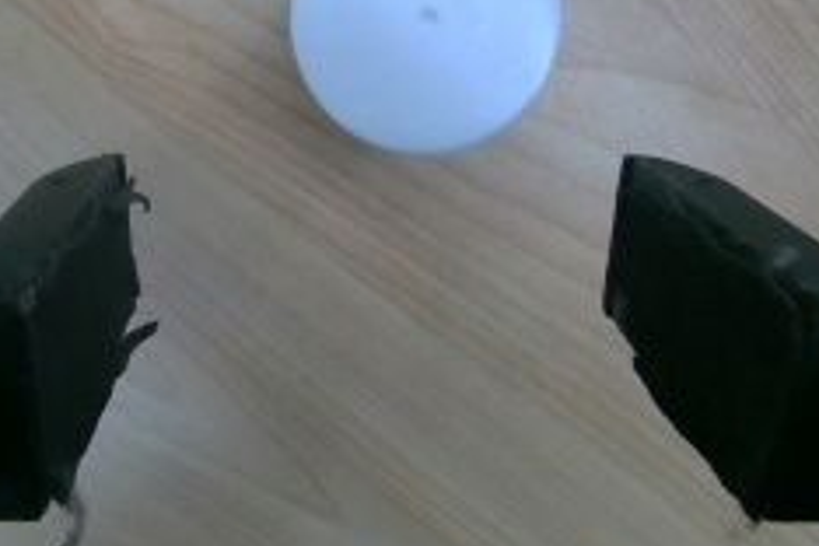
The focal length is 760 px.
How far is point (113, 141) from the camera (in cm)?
16.5
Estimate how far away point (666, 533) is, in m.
0.181
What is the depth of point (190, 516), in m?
0.177
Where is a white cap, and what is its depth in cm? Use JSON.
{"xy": [428, 15], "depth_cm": 11.0}
